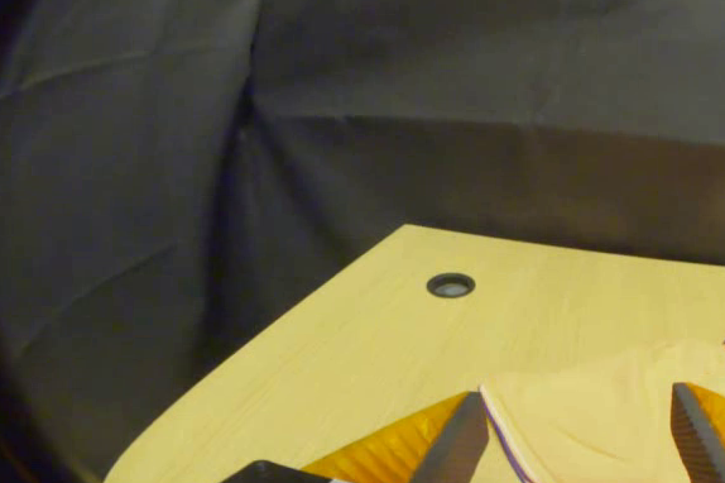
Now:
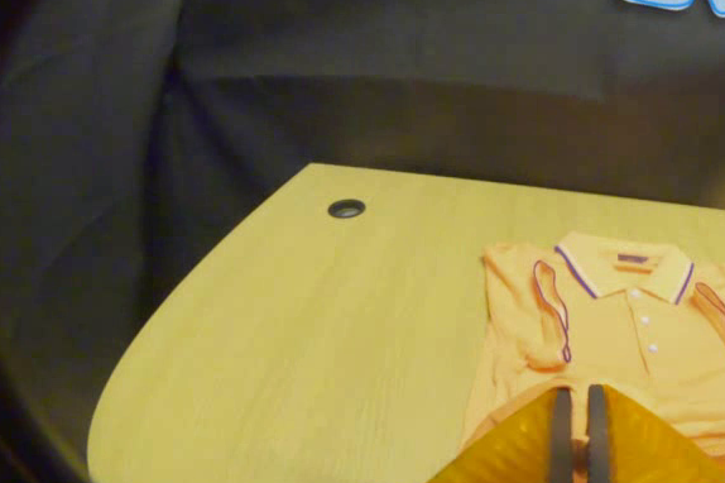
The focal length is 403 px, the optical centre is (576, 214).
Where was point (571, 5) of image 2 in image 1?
[719, 36]
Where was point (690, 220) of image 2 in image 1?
out of view
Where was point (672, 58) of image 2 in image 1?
out of view
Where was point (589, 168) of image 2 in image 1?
out of view
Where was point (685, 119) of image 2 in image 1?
out of view
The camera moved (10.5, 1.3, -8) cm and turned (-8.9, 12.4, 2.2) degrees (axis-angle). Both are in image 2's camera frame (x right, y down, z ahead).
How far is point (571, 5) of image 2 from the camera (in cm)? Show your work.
In image 1: (719, 36)
Lens distortion: too large to triangulate
Depth ≈ 56.5 cm
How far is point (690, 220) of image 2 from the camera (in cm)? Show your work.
In image 1: out of view, so can't triangulate
Depth ≈ 70.2 cm
